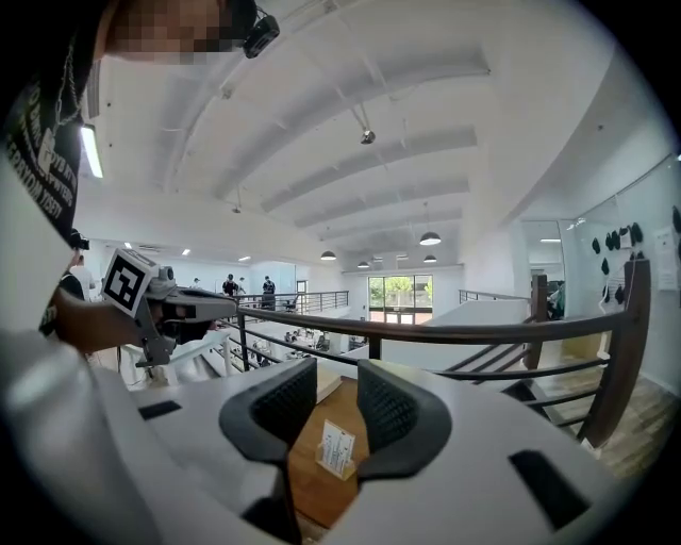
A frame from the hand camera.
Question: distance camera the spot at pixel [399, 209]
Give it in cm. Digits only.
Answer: 453.3

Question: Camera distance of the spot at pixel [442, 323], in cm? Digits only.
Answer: 178.2

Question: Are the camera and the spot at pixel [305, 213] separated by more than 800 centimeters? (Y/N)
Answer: N

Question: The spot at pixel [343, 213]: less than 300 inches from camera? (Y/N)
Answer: Y

